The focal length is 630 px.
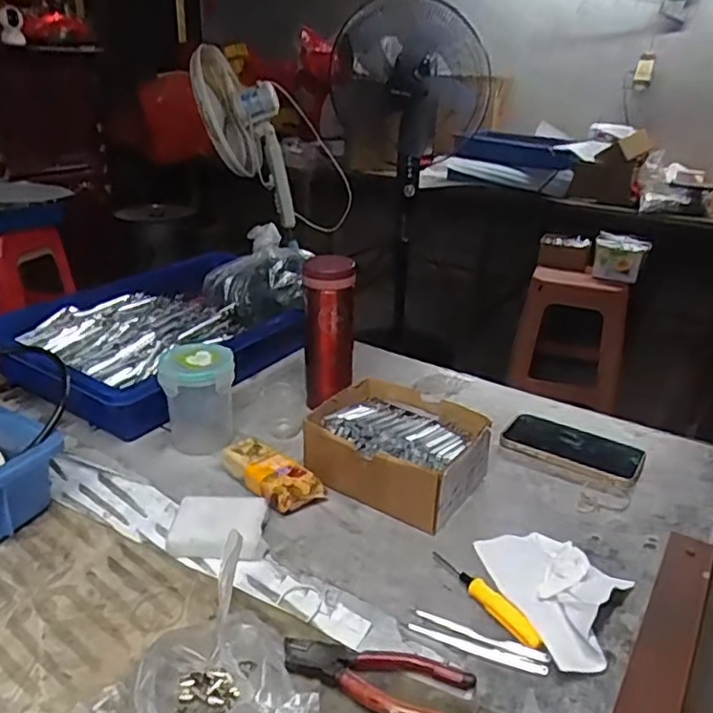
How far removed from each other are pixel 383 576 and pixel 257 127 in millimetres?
1633

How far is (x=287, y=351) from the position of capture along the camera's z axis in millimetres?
843

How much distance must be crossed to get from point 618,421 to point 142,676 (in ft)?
1.871

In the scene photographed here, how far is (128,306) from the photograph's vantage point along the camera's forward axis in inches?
34.62

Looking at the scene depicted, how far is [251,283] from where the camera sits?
0.871m

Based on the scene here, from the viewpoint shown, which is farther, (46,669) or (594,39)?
(594,39)

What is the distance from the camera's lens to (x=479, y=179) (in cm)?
188.4

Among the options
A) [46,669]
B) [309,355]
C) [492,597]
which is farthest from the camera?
[309,355]

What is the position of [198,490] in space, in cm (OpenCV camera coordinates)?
(-15.9, 13.5, 63.4)

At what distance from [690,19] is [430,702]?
1.476 metres

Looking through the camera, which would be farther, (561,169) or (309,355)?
(561,169)

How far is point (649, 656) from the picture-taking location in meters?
0.459

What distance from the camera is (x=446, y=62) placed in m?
1.677

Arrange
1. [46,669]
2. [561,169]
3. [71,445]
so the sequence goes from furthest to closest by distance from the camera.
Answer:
1. [561,169]
2. [71,445]
3. [46,669]

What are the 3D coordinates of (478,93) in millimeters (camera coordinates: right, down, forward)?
(362, -781, 1871)

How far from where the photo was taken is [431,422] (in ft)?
2.167

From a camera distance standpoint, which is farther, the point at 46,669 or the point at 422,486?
the point at 422,486

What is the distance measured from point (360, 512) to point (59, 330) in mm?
462

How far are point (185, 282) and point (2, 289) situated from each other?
4.255 ft

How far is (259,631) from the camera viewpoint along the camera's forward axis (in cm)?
44.1

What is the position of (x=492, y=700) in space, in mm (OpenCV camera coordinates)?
(93, 235, 431)

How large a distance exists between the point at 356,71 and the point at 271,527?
158.7cm

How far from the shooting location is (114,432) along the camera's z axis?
0.700m
